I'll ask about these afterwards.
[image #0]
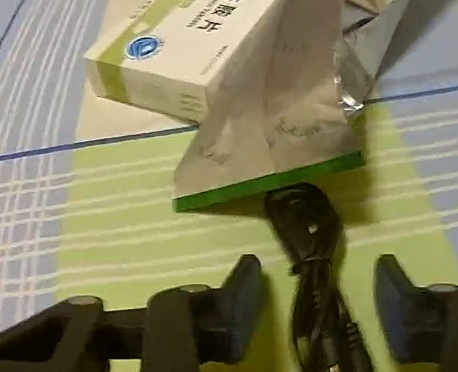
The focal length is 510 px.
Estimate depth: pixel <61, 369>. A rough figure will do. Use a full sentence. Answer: The depth of pixel <61, 369> is 8 centimetres.
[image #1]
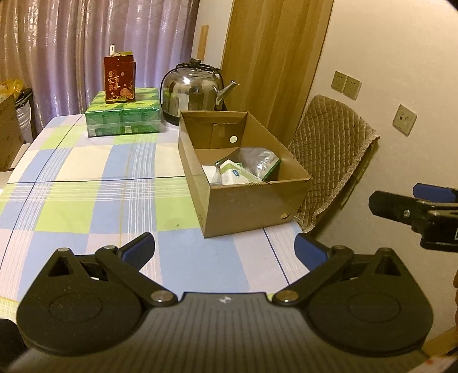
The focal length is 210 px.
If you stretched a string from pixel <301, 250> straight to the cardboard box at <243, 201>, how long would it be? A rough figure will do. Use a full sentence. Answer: In the real scene, pixel <301, 250> and the cardboard box at <243, 201> are separated by 25 centimetres, point to point.
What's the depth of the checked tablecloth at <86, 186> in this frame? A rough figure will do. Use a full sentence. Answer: The camera is separated from the checked tablecloth at <86, 186> by 46 centimetres.
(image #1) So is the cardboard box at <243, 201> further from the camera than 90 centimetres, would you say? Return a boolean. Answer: False
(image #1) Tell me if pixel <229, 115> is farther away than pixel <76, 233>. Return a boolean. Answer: True
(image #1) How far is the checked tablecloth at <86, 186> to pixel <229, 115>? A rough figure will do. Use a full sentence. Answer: The straight-line distance between the checked tablecloth at <86, 186> and pixel <229, 115> is 45 centimetres.
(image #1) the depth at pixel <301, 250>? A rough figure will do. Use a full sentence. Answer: Pixel <301, 250> has a depth from the camera of 12 centimetres.
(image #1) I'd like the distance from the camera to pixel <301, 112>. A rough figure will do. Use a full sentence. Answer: In camera coordinates, pixel <301, 112> has a depth of 109 centimetres.
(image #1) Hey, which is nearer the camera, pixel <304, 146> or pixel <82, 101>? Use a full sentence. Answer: Of pixel <304, 146> and pixel <82, 101>, the camera is closer to pixel <304, 146>.
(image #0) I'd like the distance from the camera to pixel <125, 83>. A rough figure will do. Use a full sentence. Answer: Pixel <125, 83> has a depth from the camera of 23 centimetres.
